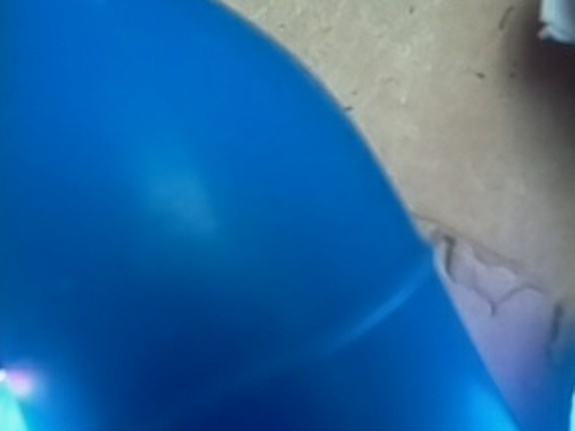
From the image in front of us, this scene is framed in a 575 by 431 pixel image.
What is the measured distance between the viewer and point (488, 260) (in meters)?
0.07

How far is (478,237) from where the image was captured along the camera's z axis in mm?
71

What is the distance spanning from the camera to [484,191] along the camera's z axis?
2.79 inches

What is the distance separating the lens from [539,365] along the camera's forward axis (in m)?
0.07

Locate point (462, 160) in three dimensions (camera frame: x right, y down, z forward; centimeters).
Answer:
(1.8, -0.6, 7.0)

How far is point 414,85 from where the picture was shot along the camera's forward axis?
0.07 metres

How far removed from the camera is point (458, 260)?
0.234 ft

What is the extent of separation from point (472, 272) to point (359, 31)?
0.03 m

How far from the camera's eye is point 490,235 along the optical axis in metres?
0.07

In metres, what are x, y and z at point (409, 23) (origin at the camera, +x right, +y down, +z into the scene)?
(0.013, -0.020, 0.070)

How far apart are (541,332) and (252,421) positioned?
0.04 metres

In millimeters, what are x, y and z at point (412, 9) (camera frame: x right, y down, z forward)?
(13, -22, 70)

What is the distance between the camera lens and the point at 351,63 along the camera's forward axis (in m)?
0.07

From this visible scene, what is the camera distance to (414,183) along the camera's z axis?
7.0cm
